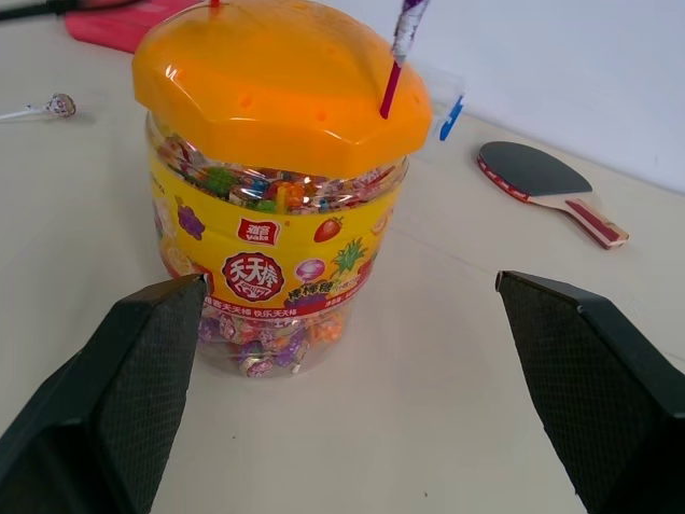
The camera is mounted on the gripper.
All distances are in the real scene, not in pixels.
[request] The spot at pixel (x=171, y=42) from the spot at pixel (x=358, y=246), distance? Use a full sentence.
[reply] The vector from the spot at pixel (x=171, y=42) to the spot at pixel (x=358, y=246) has a length of 11.9 centimeters.
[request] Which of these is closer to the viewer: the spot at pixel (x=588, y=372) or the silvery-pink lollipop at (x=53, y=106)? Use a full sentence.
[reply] Of the spot at pixel (x=588, y=372) and the silvery-pink lollipop at (x=53, y=106), the one in front from the camera's view is the spot at pixel (x=588, y=372).
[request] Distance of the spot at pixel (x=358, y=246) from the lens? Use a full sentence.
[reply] The camera sees the spot at pixel (x=358, y=246) at a depth of 21.3 centimeters.
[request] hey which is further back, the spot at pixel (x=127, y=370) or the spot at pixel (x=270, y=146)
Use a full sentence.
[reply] Ranking the spot at pixel (x=127, y=370) and the spot at pixel (x=270, y=146) by depth, the farther comes out as the spot at pixel (x=270, y=146).
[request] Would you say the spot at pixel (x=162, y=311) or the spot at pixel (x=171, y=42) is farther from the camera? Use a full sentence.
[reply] Of the spot at pixel (x=162, y=311) and the spot at pixel (x=171, y=42), the one sitting further away is the spot at pixel (x=171, y=42).
